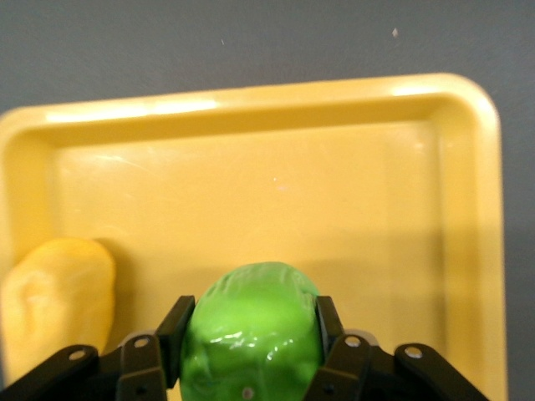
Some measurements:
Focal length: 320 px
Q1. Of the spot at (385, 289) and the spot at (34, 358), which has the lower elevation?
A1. the spot at (385, 289)

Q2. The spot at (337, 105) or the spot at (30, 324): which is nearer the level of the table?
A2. the spot at (337, 105)

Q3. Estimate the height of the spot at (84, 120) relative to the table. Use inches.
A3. approximately 1.2 inches

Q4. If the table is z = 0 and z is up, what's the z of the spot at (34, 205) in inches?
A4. approximately 0.6 inches

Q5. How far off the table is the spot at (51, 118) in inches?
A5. approximately 1.2 inches

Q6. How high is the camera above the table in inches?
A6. approximately 9.5 inches

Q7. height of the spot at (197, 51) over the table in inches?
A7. approximately 0.0 inches

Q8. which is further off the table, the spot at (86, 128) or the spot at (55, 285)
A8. the spot at (55, 285)

